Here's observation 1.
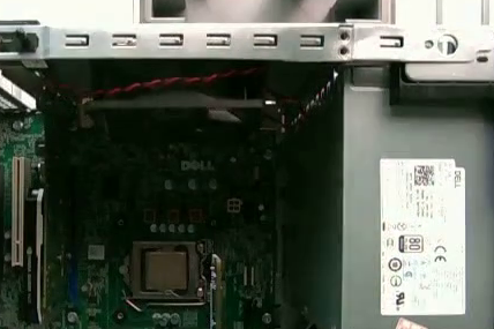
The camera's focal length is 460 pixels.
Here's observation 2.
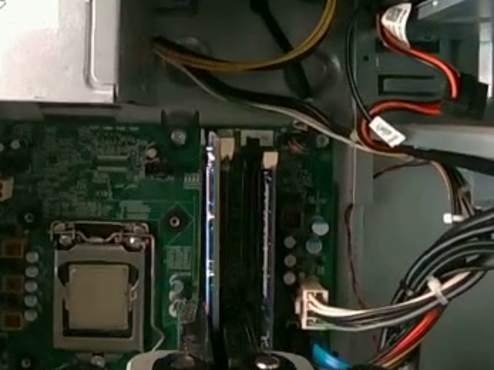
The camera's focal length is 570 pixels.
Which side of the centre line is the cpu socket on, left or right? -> left
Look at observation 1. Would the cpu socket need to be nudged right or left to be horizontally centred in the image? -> right
